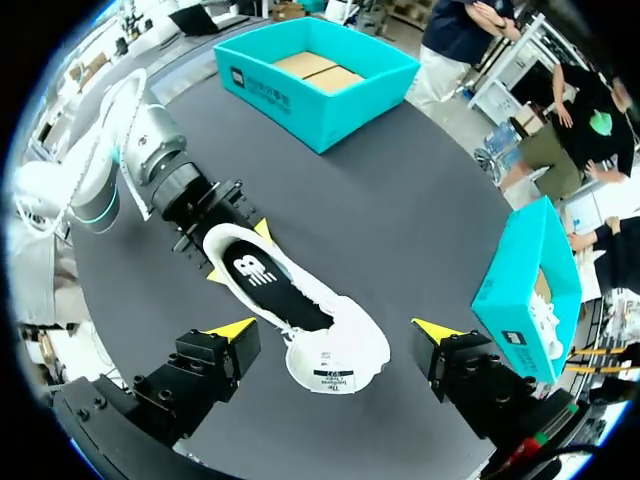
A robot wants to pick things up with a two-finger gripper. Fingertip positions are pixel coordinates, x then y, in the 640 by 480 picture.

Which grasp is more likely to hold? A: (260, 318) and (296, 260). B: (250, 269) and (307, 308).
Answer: A

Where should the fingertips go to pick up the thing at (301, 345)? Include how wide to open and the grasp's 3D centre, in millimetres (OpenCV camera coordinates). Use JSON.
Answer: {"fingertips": [[268, 324], [306, 267]], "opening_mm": 85, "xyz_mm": [-59, 61, 245]}

